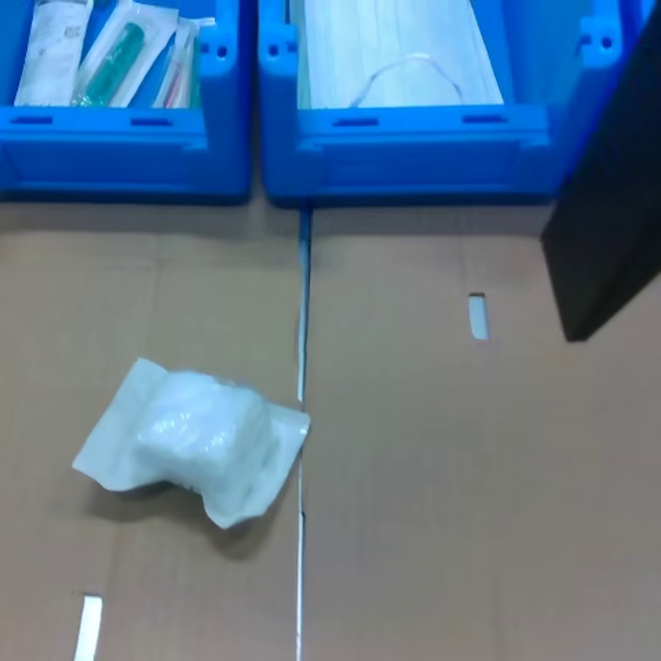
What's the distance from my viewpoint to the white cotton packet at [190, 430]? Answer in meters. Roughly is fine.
0.34 m

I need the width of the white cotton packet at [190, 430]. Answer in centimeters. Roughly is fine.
5 cm

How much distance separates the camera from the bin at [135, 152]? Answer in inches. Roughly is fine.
17 in

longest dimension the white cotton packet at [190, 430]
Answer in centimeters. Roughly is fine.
8 cm

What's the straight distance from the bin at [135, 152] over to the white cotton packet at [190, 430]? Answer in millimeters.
156 mm

